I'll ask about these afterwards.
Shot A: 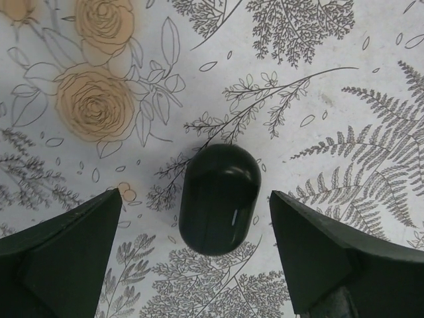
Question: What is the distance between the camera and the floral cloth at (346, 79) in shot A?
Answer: 14.4 cm.

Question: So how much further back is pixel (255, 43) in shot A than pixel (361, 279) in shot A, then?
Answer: 6.4 cm.

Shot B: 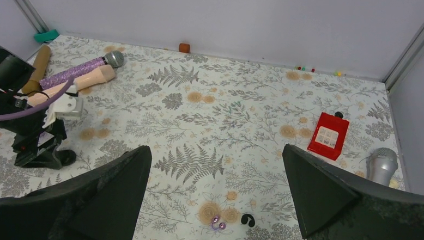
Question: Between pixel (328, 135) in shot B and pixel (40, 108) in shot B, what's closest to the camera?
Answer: Pixel (40, 108) in shot B.

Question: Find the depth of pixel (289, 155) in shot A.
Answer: 16.0 cm.

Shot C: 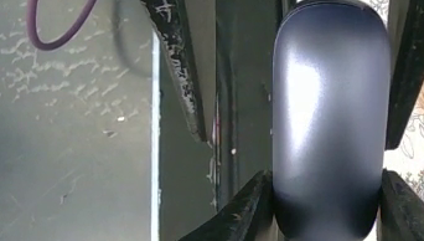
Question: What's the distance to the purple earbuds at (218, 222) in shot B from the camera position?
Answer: 44.6 cm.

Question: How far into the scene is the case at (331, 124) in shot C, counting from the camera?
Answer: 11.5 cm.

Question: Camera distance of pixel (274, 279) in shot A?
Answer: 20.2 cm.

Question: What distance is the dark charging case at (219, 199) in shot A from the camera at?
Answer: 14.2 cm.

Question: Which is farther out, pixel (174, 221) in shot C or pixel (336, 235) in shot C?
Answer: Pixel (174, 221) in shot C.

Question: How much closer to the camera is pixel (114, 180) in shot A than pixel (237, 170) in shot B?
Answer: 35.1 cm.

